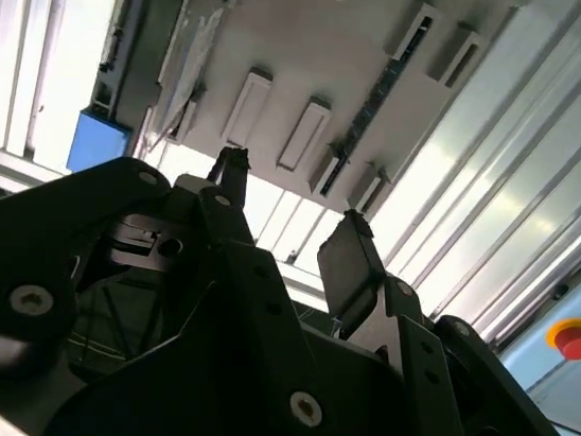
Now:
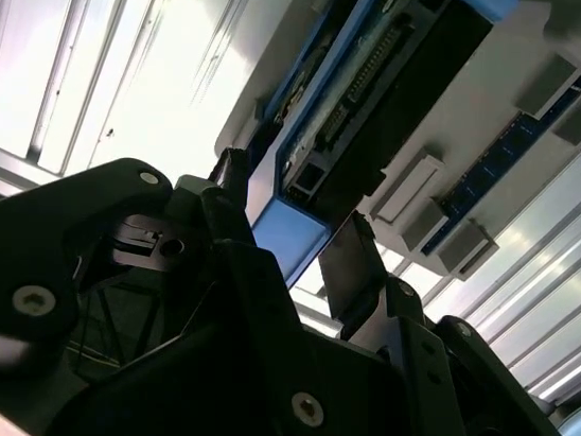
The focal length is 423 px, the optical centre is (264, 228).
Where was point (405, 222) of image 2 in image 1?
[309, 169]
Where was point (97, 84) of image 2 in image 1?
[21, 65]
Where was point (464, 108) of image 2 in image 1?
[340, 58]
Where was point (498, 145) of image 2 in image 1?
[376, 89]
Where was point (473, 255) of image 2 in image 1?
[370, 193]
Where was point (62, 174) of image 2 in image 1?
[4, 149]
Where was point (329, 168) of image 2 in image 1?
[118, 84]
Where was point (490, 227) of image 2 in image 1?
[390, 169]
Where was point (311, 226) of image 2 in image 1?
[115, 133]
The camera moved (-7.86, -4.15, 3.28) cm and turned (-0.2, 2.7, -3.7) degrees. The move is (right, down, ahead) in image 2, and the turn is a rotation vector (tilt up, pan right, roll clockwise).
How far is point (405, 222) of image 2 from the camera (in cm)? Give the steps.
In image 1: (309, 169)
Lens distortion: small
Corrected for the turn = (309, 169) rotated by (0.2, -2.7, 3.7) degrees = (293, 170)
Parallax in x = 293 - 405 = -112 px
Pixels from centre = 293 - 264 = 29 px
Depth = (focal length * move right - pixels from centre * move ahead) / parallax = (423 * (-7.86) - 29 * 3.28) / (-112) = (-3324.78 - 95.12) / (-112) = -3419.9 / (-112) = 30.5 cm
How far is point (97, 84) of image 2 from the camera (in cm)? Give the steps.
In image 1: (21, 65)
Lens distortion: small
Corrected for the turn = (21, 65) rotated by (0.2, -2.7, 3.7) degrees = (5, 42)
Parallax in x = 5 - 97 = -92 px
Pixels from centre = 5 - 264 = -259 px
Depth = (focal length * move right - pixels from centre * move ahead) / parallax = (423 * (-7.86) - (-259) * 3.28) / (-92) = (-3324.78 - (-849.52)) / (-92) = -2475.26 / (-92) = 26.9 cm
